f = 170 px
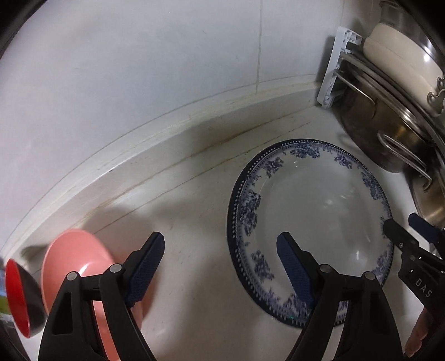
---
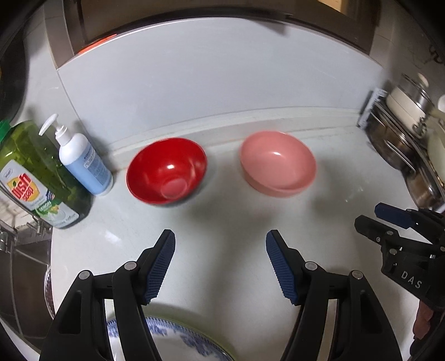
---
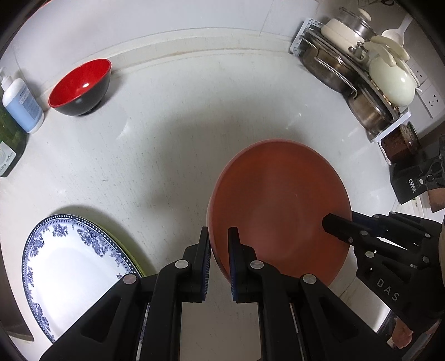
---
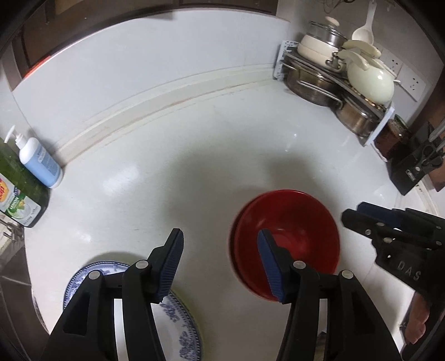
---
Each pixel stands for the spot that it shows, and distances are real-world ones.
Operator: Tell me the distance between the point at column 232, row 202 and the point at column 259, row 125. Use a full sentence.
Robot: Taking depth into account, the point at column 232, row 202 and the point at column 259, row 125 are 19.4 cm apart.
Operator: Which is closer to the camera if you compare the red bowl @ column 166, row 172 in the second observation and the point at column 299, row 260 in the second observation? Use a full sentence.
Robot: Between the point at column 299, row 260 in the second observation and the red bowl @ column 166, row 172 in the second observation, the nearer to the camera turns out to be the point at column 299, row 260 in the second observation.
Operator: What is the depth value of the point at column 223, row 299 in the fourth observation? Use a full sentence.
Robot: Along the camera's viewing axis, the point at column 223, row 299 in the fourth observation is 18.3 cm out.
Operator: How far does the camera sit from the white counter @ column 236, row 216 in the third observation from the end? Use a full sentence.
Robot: The white counter @ column 236, row 216 in the third observation from the end has a depth from the camera of 24.6 cm.
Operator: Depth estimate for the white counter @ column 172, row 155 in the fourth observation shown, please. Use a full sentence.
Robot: The white counter @ column 172, row 155 in the fourth observation shown lies at roughly 29.1 cm from the camera.
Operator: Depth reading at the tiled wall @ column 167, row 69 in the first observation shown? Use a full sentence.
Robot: From the lens, the tiled wall @ column 167, row 69 in the first observation shown is about 11.2 cm away.
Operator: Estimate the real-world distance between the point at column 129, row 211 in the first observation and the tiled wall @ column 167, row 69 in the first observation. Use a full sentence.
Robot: The point at column 129, row 211 in the first observation and the tiled wall @ column 167, row 69 in the first observation sit about 14.6 cm from each other.
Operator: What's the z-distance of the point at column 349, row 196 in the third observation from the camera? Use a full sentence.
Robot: Seen from the camera, the point at column 349, row 196 in the third observation lies at a depth of 23.4 cm.
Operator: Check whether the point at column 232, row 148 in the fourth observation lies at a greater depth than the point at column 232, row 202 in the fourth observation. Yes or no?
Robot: Yes.
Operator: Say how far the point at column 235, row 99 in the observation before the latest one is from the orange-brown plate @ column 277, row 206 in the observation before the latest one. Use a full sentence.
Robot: The Euclidean distance from the point at column 235, row 99 in the observation before the latest one to the orange-brown plate @ column 277, row 206 in the observation before the latest one measures 19.5 cm.
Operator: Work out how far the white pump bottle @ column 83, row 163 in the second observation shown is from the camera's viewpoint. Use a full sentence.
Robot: The depth of the white pump bottle @ column 83, row 163 in the second observation shown is 19.5 cm.
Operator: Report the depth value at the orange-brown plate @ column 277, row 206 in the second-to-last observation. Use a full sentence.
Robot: The z-distance from the camera to the orange-brown plate @ column 277, row 206 in the second-to-last observation is 14.6 cm.
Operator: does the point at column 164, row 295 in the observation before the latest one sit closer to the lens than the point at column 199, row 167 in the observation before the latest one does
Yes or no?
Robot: Yes.
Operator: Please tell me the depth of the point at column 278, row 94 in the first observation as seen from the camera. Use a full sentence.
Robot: The depth of the point at column 278, row 94 in the first observation is 18.9 cm.
